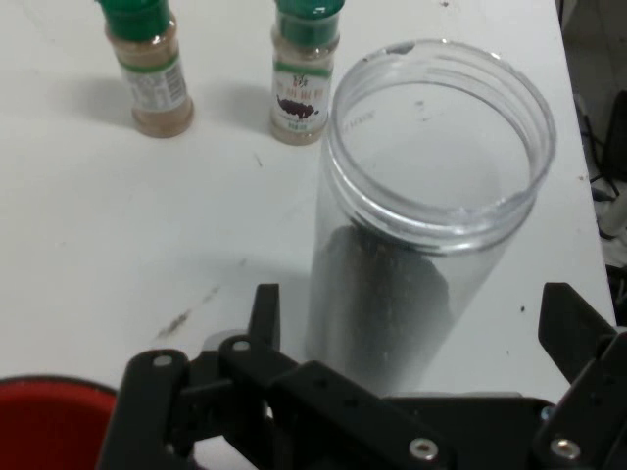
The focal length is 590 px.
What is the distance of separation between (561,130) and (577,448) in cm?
34.1

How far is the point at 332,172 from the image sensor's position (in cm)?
16.9

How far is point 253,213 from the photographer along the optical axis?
0.353m

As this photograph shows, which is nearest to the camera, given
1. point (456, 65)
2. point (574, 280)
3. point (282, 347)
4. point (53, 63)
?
point (456, 65)

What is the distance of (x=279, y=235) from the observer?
0.346m

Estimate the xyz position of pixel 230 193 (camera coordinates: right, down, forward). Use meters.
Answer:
(-0.051, -0.025, 0.360)

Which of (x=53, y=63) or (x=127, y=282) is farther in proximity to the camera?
(x=53, y=63)

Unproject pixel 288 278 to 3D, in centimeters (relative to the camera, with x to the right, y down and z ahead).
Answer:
(-1.4, 2.5, 33.3)

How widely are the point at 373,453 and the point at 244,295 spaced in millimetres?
236

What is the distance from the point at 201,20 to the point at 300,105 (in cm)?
13.6

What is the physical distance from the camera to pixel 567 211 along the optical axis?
0.365m

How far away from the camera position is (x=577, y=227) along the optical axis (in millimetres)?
359

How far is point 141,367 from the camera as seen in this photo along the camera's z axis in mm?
127

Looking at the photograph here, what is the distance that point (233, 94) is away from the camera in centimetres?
39.9

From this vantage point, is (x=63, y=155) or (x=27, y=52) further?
(x=27, y=52)

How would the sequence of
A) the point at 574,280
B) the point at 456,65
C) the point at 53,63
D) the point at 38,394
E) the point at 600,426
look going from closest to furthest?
the point at 600,426
the point at 456,65
the point at 38,394
the point at 574,280
the point at 53,63

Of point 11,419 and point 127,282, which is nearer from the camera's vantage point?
point 11,419

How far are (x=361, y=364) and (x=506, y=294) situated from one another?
0.395ft

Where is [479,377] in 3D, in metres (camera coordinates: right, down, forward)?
(0.086, 0.075, 0.310)

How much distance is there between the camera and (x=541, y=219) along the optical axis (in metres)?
0.361

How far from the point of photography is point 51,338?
30.9 cm

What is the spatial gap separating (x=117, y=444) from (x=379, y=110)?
0.390ft

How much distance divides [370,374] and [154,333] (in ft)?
0.395
